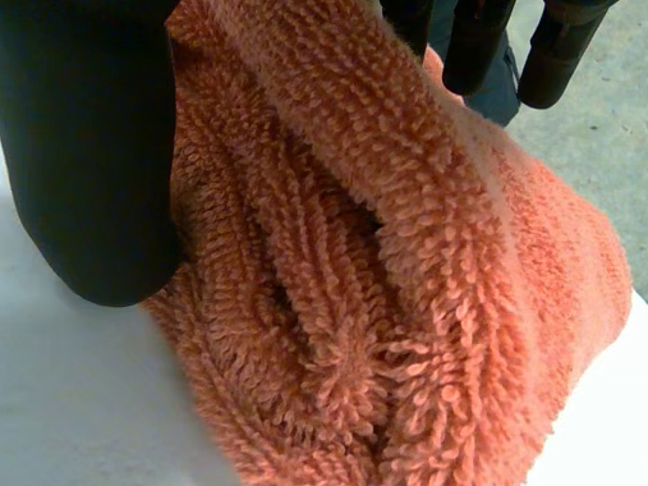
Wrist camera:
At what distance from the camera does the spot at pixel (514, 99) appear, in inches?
Looks like 17.7 inches.
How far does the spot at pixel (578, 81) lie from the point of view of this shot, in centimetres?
I'd say 69.4 centimetres.
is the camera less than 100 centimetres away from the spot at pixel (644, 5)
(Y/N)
Y.
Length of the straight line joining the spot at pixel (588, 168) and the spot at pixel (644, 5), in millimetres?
About 216 millimetres apart.
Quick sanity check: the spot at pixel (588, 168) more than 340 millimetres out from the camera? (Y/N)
Y.
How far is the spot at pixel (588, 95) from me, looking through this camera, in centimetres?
68.4 centimetres.
